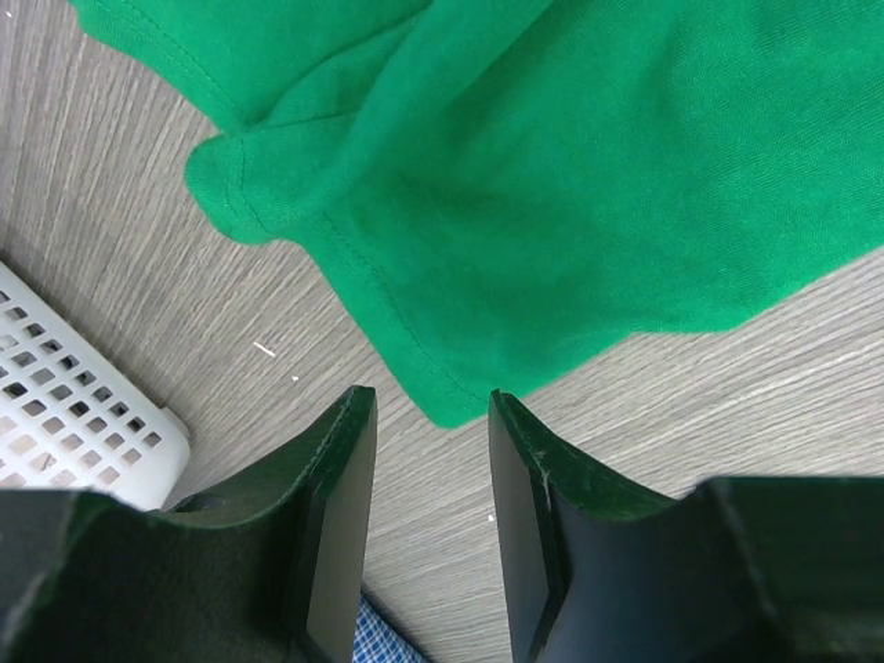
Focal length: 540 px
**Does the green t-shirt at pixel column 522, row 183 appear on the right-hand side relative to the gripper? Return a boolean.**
true

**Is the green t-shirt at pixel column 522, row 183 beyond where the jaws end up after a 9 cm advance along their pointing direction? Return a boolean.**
false

